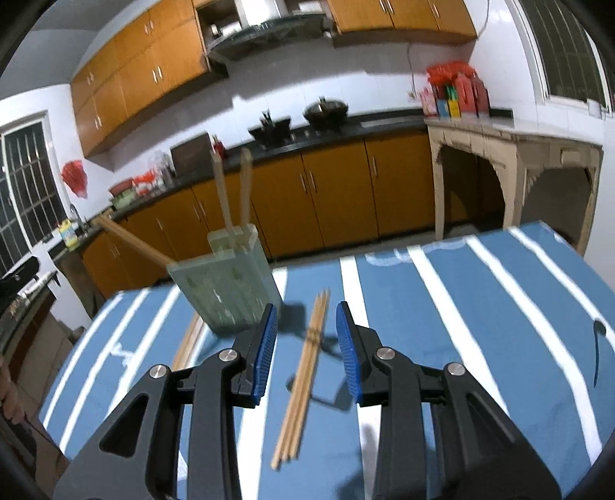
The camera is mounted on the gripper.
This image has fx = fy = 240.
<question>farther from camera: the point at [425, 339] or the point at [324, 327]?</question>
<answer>the point at [324, 327]</answer>
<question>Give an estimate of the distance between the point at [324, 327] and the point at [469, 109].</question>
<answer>roughly 180.8 cm</answer>
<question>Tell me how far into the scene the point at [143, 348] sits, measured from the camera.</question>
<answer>roughly 34.6 cm</answer>
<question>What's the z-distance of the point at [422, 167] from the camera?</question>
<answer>roughly 128.3 cm</answer>
